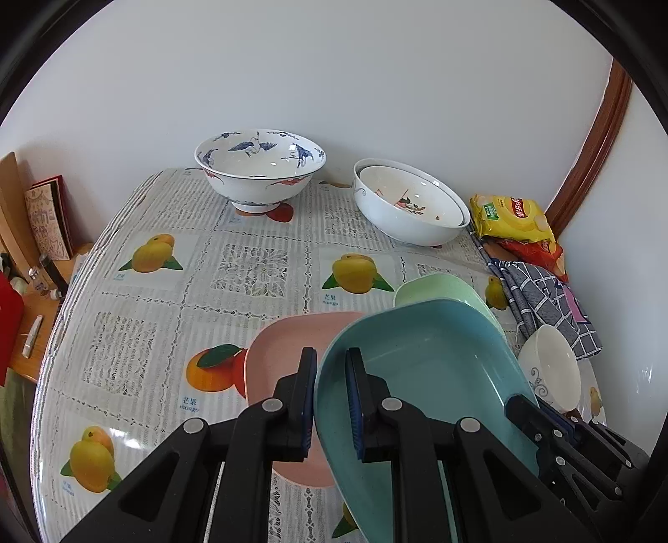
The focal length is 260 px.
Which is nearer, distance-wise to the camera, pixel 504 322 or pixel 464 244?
pixel 504 322

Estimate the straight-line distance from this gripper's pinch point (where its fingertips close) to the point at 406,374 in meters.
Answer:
0.046

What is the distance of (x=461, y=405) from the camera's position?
0.133 m

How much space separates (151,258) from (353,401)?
0.286 meters

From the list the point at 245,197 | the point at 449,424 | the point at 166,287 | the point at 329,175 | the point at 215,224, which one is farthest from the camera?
the point at 329,175

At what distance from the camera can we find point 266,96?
32.3 centimetres

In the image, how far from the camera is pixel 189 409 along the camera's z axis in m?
0.171

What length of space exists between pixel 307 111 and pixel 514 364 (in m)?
0.441

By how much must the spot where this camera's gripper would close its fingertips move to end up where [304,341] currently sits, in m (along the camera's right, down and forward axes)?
(-0.022, 0.009, 0.089)

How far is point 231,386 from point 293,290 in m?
0.118

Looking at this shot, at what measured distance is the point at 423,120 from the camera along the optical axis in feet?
1.219

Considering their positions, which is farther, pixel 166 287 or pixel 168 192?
pixel 168 192

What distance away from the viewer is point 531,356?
223 mm

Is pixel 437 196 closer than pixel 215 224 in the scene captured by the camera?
No

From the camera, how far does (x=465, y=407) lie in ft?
0.435

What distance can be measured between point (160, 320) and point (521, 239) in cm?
59.1

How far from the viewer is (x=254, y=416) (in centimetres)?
7.1

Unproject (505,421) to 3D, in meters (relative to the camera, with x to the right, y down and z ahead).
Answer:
(0.116, 0.086, 0.124)

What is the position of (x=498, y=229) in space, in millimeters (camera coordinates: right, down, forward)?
(318, -115, 401)

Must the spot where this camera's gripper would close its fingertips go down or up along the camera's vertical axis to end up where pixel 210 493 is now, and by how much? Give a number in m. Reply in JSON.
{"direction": "down", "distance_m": 0.026}

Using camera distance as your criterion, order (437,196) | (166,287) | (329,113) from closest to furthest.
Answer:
(166,287)
(329,113)
(437,196)

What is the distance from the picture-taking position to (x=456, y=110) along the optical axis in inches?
13.79

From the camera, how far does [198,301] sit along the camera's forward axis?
23.4cm

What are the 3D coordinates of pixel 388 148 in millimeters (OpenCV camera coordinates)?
(108, -263, 414)

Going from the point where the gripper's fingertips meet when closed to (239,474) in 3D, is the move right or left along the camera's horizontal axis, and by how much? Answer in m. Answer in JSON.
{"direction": "left", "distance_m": 0.022}

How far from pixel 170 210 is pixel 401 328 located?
13.67 inches

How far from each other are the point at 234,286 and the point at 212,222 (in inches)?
4.59
